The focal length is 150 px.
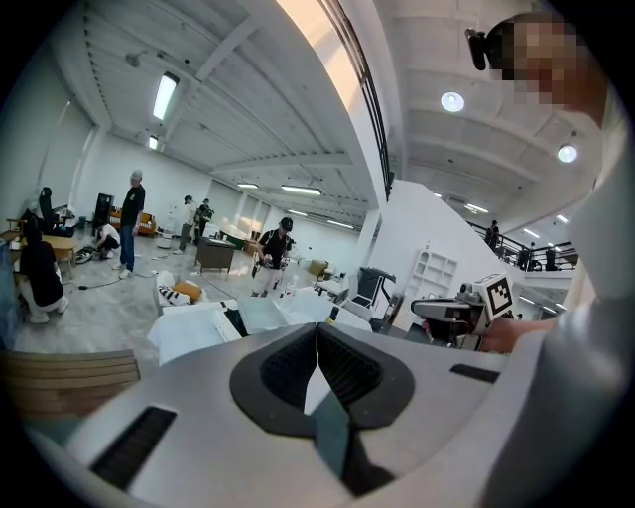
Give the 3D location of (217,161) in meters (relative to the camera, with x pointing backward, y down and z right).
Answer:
(-3.741, -2.831, -3.058)

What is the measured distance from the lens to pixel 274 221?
619.6 centimetres

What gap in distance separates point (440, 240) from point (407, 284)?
1.396 m

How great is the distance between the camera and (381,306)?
101.77 inches

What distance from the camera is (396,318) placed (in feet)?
9.792

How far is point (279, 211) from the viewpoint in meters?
6.212

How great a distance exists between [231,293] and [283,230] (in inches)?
68.69

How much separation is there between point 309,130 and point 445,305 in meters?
2.352

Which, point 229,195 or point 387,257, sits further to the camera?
point 229,195

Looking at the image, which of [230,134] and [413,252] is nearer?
[230,134]

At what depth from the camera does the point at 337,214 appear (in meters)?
5.708

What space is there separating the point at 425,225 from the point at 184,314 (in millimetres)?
4537

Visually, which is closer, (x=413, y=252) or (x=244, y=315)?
(x=244, y=315)

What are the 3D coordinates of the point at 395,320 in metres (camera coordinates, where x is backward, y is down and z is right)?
(-2.990, 1.562, 1.789)

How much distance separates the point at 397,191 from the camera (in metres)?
3.836

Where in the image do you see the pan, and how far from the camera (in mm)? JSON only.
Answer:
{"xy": [260, 311], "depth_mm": 621}

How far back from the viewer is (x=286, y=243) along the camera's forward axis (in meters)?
2.271

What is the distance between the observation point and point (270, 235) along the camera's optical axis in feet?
7.204
